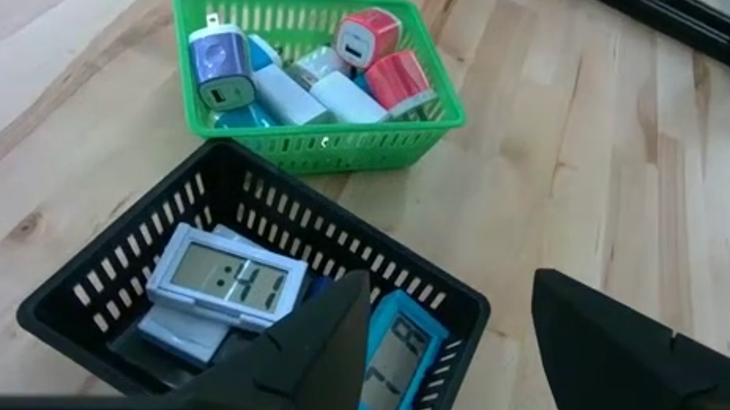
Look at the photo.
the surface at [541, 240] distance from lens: 0.335m
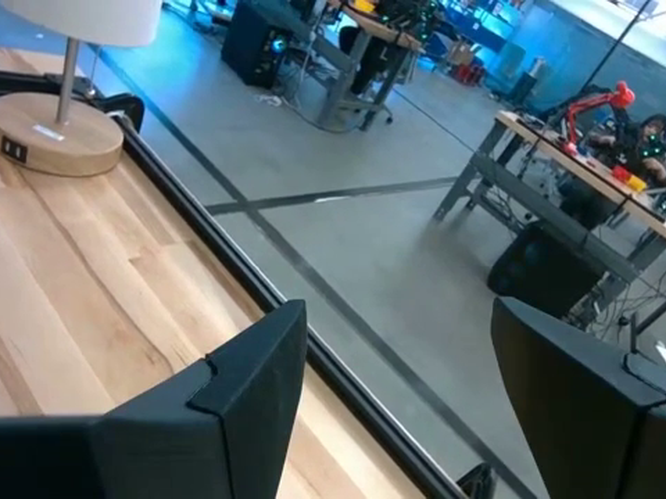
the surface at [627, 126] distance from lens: 2.605m
